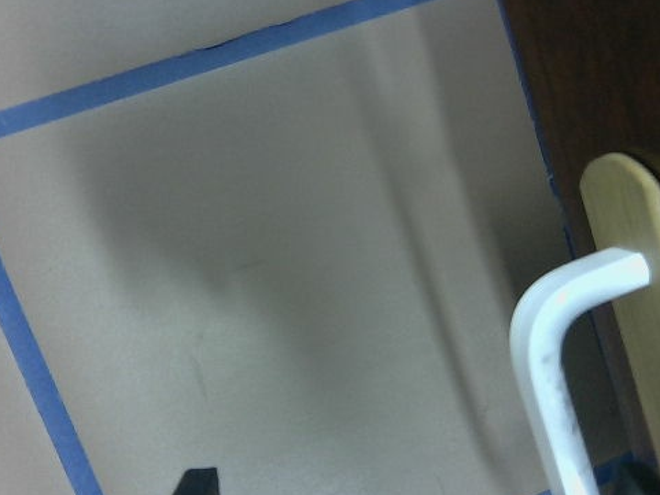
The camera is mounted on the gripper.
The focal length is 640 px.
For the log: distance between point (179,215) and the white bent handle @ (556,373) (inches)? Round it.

7 inches

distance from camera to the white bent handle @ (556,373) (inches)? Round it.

7 inches

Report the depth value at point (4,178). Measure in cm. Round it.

26 centimetres

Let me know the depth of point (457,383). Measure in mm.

302 millimetres

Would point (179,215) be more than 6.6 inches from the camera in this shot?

Yep

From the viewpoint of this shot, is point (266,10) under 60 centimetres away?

Yep

